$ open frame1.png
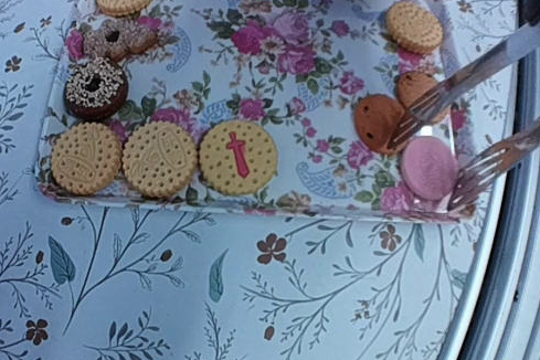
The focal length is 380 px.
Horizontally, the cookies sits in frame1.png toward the left.
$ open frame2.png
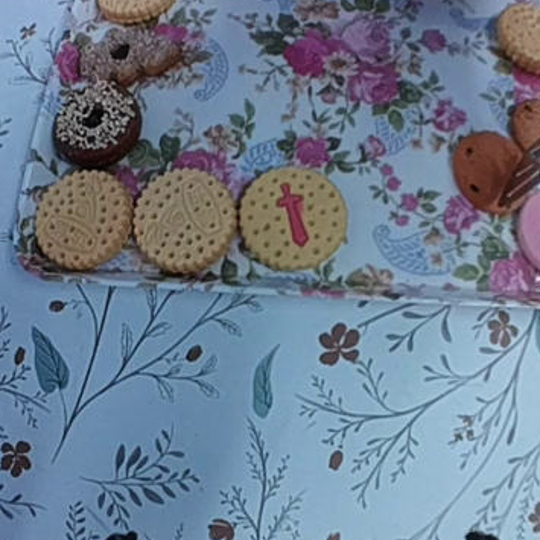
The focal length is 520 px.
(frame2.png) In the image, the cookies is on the left.
